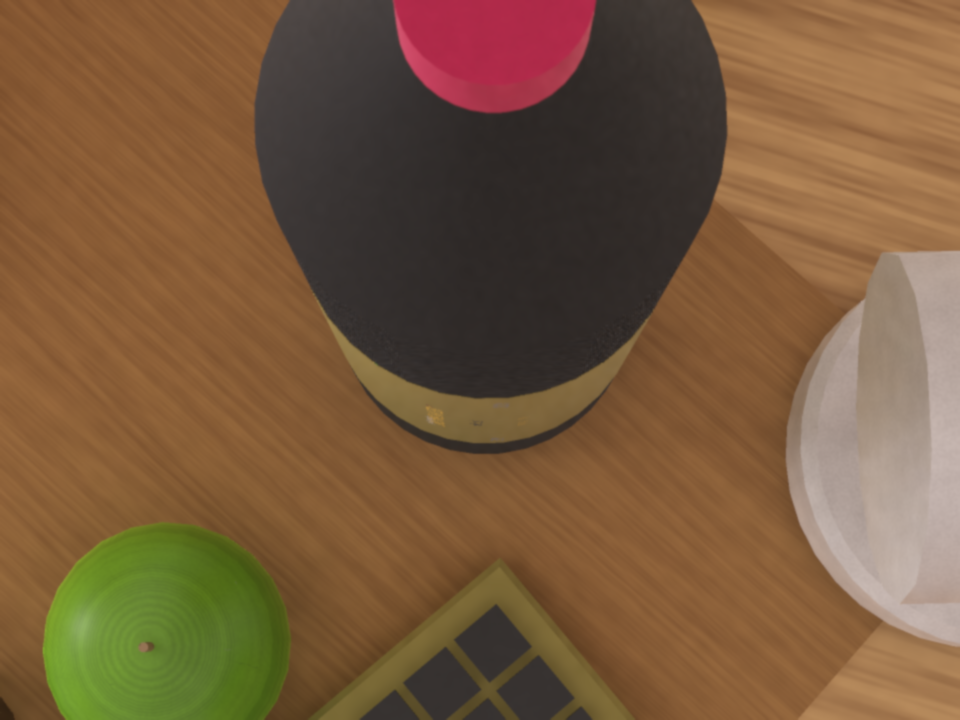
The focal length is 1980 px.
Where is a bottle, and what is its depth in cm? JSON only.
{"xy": [489, 194], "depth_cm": 32.6}
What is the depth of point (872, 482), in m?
0.512
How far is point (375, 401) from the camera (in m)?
0.577
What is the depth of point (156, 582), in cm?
52.9
